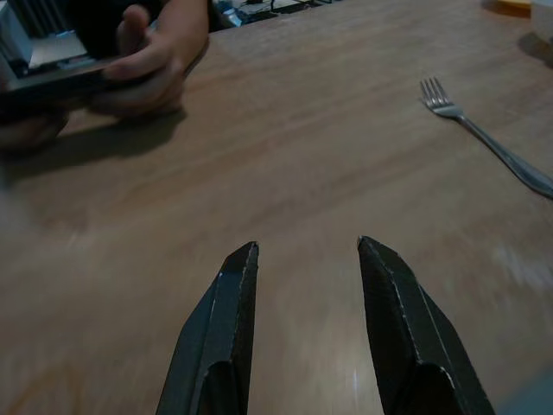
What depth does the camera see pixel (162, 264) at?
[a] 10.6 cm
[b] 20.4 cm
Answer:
b
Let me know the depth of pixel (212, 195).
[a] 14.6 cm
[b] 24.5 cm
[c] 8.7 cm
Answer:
b
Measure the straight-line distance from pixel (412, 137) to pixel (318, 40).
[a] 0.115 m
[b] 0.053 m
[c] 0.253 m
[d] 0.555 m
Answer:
c
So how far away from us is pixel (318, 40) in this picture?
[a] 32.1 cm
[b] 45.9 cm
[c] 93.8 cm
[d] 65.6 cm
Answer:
b
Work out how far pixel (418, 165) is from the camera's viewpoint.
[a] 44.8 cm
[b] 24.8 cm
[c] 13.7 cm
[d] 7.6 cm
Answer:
b
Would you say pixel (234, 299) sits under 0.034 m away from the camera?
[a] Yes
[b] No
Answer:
b
